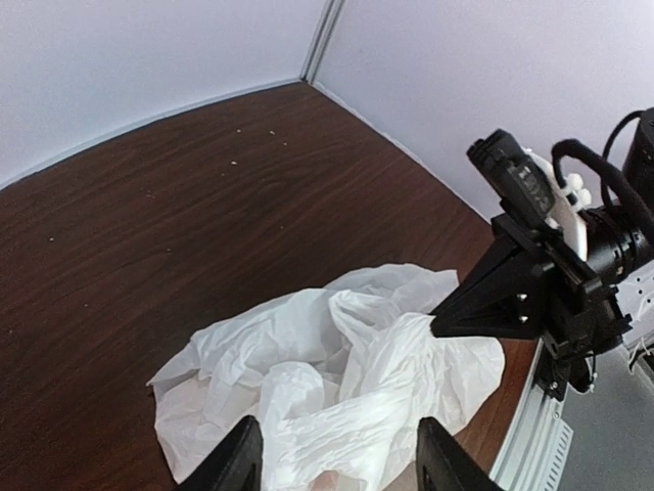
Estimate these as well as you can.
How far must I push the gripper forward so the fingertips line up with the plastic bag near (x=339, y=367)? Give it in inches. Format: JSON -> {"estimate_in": 4}
